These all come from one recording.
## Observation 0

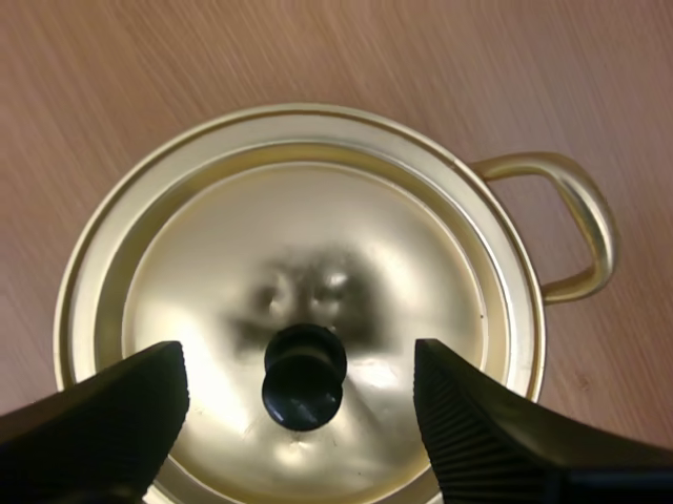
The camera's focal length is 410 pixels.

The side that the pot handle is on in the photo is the right.
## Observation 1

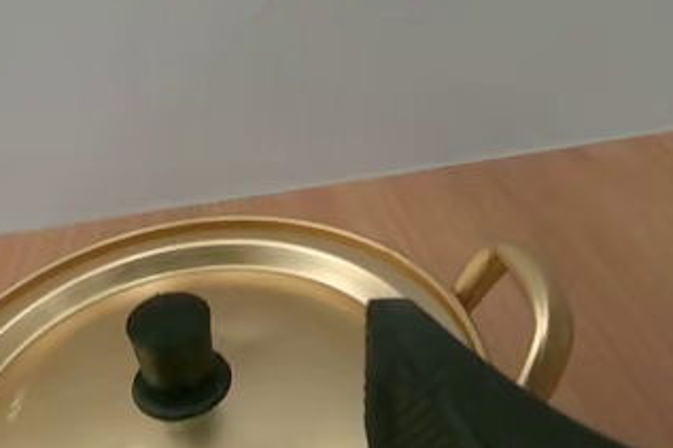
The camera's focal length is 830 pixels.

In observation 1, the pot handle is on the right.
